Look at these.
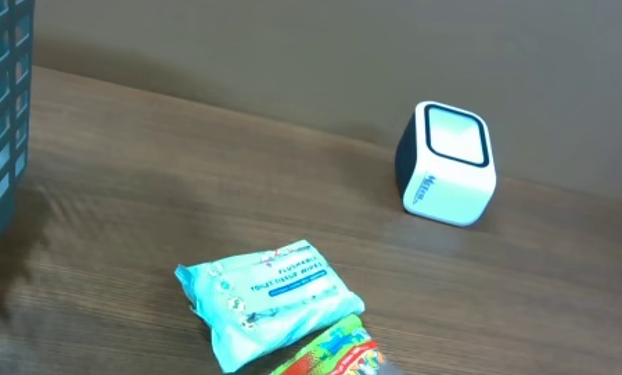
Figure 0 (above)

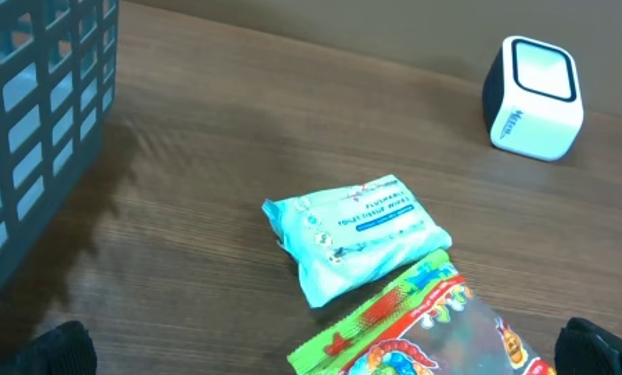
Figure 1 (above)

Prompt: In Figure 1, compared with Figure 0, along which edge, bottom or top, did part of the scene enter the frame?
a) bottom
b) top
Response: a

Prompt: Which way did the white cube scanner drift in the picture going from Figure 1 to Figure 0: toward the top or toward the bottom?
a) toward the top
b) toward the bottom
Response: b

